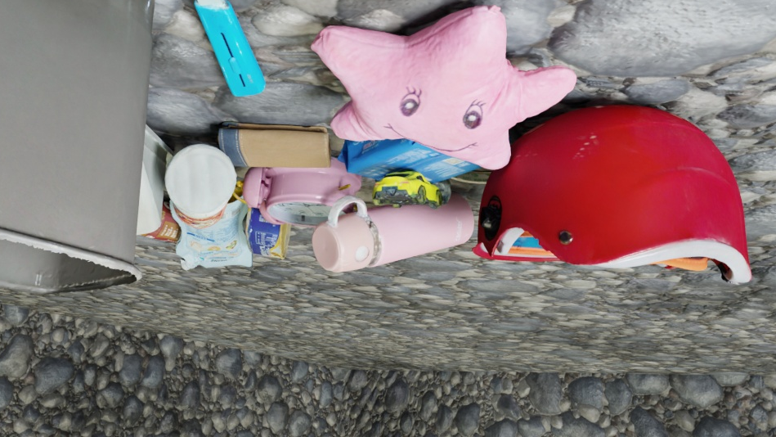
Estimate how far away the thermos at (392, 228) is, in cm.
85.7
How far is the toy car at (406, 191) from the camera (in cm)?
71.4
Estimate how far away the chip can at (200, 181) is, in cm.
85.5
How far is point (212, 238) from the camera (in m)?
1.03
